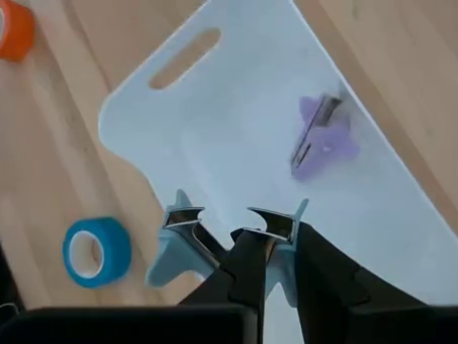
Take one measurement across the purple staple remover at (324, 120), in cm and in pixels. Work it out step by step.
Physical size ≈ 4.8 cm
Endpoints: (324, 95), (324, 165)
Size in the image = 165 - 95 = 70 px
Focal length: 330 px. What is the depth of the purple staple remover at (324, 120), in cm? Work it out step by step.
Distance from the camera = focal length * physical size / size in the image = 330 * 4.8 / 70 = 22.6 cm
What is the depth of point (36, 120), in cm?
34.8
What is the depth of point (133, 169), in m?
0.299
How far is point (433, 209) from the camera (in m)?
0.206
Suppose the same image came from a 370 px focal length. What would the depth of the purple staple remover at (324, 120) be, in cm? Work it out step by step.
Distance from the camera = focal length * physical size / size in the image = 370 * 4.8 / 70 = 25.4 cm
